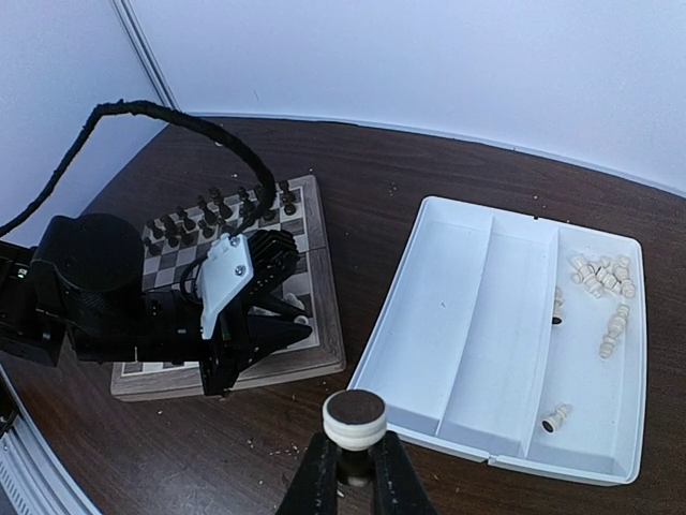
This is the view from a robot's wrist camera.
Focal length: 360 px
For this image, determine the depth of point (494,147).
Around 52.8 centimetres.
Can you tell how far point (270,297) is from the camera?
Around 31.1 centimetres.
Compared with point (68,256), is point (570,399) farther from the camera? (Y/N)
Y.
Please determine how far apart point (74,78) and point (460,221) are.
Around 83.3 centimetres.
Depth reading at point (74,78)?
Around 57.9 centimetres.
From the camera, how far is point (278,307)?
Around 31.7 centimetres.
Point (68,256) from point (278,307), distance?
Around 18.7 centimetres.
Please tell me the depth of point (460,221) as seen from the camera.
Around 43.3 centimetres.
